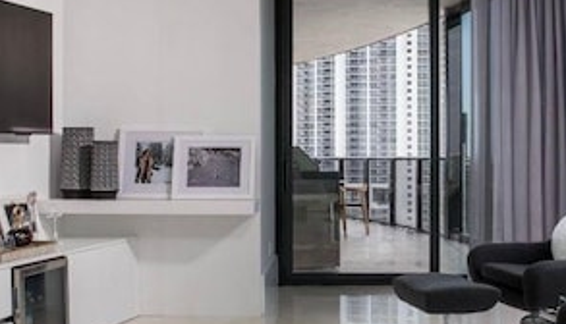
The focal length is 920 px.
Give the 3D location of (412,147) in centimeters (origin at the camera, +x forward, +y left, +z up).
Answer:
(711, -101, 11)

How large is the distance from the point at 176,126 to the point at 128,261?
0.88 metres

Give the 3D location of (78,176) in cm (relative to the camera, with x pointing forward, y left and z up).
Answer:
(567, 125, -8)

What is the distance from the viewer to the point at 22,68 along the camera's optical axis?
5.19m

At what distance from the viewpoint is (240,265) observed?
578 centimetres

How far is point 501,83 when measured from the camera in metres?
6.77

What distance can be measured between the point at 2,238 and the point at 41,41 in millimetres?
1232

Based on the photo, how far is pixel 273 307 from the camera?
6.05 metres

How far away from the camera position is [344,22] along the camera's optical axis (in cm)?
709

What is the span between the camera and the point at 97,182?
222 inches

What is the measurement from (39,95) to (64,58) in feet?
1.73

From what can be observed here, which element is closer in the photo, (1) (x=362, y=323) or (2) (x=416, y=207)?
(1) (x=362, y=323)

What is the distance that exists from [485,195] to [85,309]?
3179mm

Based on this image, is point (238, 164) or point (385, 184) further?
point (385, 184)

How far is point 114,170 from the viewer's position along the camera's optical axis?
5687 millimetres

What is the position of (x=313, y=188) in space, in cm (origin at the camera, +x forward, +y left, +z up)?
(710, -24, -20)

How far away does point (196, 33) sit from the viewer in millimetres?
5788

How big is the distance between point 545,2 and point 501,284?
289 centimetres

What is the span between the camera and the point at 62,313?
4.94 meters

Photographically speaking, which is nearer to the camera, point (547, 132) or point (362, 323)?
point (362, 323)

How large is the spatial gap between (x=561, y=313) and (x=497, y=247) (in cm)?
162
